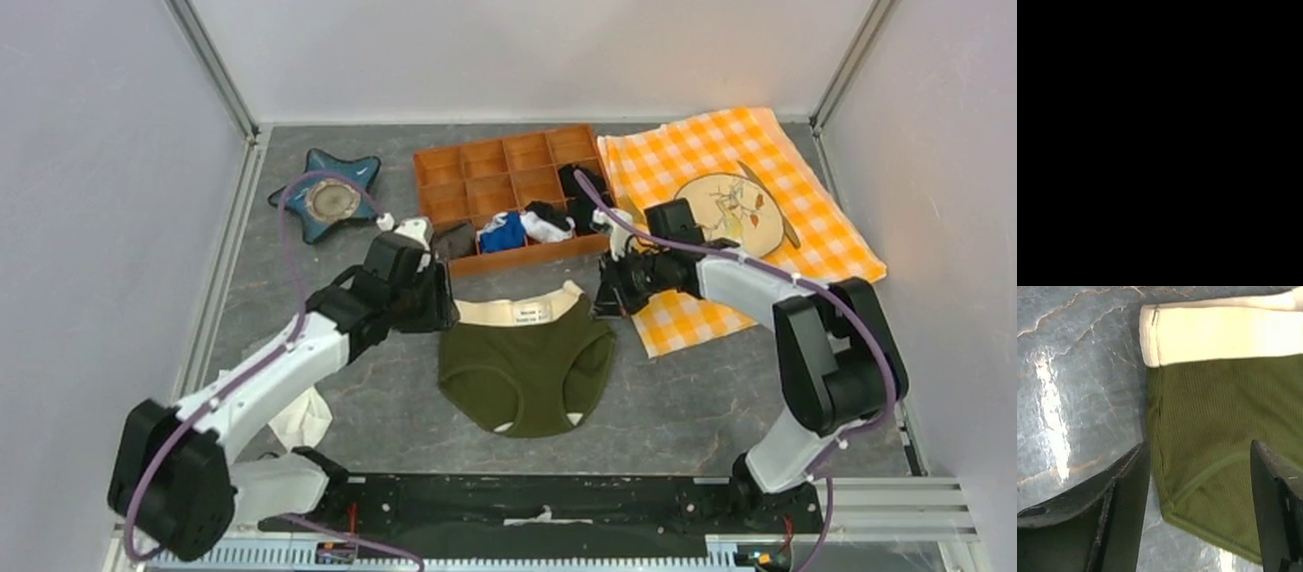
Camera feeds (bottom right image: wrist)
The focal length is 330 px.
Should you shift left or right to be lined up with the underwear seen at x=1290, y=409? right
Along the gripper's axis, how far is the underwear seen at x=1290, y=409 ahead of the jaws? 0.086 metres
